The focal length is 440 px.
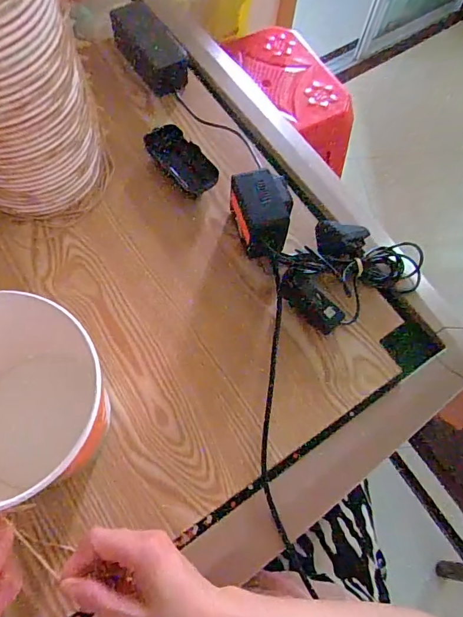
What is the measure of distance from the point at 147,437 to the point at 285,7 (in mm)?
1313

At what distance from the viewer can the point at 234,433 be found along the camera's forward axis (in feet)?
1.472

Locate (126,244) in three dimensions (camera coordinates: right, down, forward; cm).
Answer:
(-12.8, -7.9, 53.4)

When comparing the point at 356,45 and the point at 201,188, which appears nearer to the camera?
the point at 201,188

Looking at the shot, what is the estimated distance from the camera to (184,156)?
56.3 cm

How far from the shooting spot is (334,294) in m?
0.498

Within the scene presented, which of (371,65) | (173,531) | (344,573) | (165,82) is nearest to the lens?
(173,531)

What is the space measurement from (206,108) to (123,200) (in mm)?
185

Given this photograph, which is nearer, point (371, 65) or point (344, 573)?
point (344, 573)

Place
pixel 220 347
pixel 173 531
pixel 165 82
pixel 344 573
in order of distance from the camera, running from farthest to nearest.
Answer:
pixel 165 82 > pixel 344 573 > pixel 220 347 > pixel 173 531

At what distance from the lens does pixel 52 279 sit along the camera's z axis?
50.3 cm

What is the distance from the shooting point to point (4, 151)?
0.441m

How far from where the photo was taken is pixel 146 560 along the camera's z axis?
1.009 ft

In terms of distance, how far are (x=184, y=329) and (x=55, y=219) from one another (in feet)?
0.694

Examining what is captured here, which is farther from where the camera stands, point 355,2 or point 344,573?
point 355,2

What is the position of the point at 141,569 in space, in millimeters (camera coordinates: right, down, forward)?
(-63, 182, 305)

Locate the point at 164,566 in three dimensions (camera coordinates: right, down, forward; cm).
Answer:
(-4.8, 18.4, 31.2)

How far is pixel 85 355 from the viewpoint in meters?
0.469

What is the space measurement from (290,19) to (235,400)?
4.142 ft

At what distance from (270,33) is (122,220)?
27.04 inches

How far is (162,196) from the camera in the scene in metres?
0.559

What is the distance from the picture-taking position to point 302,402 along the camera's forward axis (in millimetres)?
469

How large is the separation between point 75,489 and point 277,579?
0.889 feet
